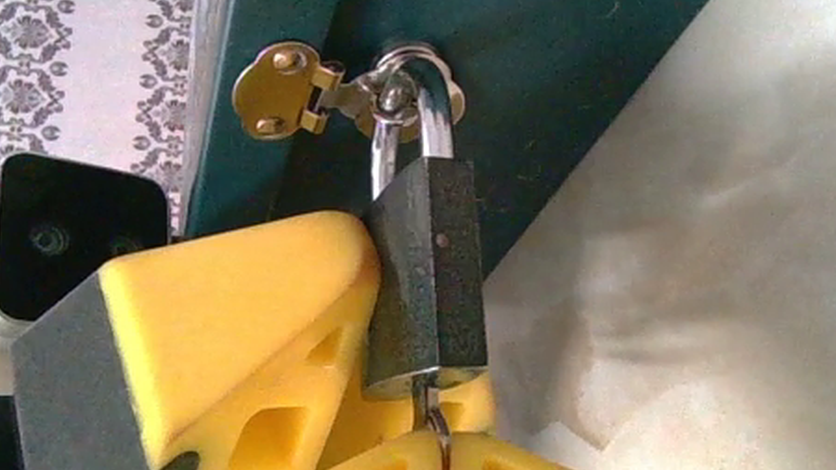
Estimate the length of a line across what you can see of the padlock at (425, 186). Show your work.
True span ≈ 4.9 cm
Edge pixels: (425, 60), (425, 389)
Span in pixels = 389 - 60 = 329 px
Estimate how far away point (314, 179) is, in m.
0.14
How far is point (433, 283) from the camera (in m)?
0.09
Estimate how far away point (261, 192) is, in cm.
13.5
